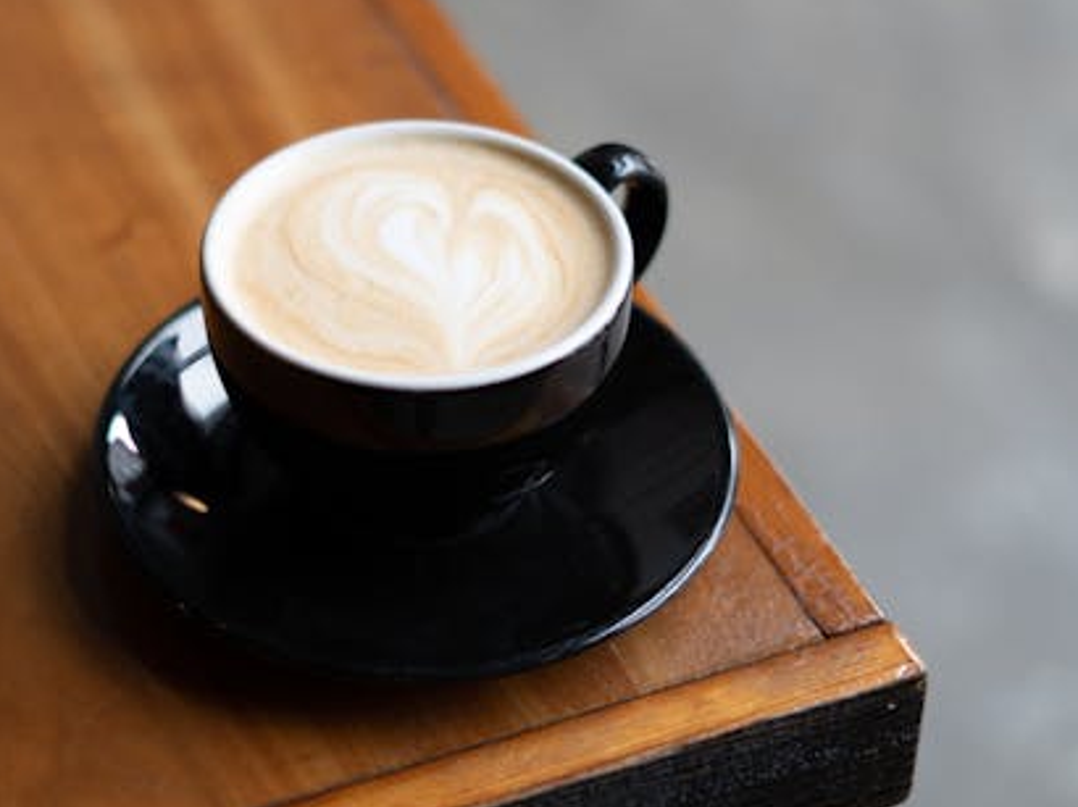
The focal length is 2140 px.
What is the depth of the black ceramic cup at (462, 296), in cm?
54.9
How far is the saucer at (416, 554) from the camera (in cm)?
58.8
